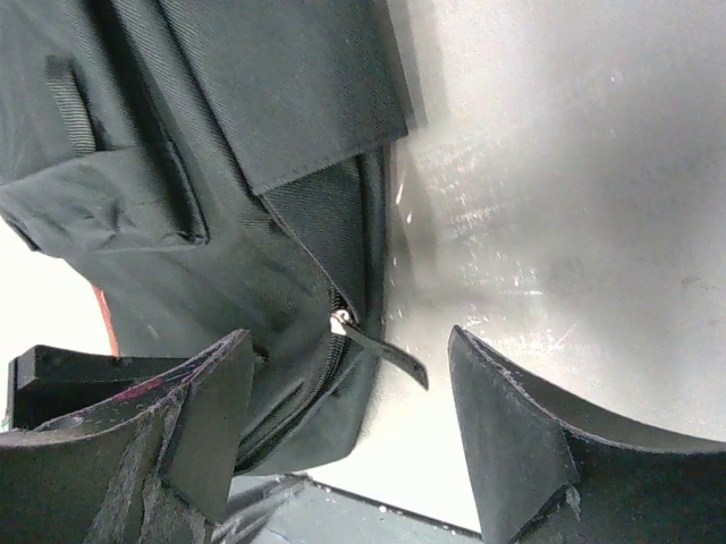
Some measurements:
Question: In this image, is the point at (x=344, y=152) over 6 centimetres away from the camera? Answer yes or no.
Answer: Yes

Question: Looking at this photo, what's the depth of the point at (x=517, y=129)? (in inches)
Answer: About 6 inches.

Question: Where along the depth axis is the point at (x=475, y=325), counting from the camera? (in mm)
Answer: Approximately 180 millimetres.

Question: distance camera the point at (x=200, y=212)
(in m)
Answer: Close to 0.21 metres.

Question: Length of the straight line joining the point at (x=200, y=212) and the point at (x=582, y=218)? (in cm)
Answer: Straight line: 16 centimetres.

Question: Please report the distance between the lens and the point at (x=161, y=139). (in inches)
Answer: 8 inches from the camera.

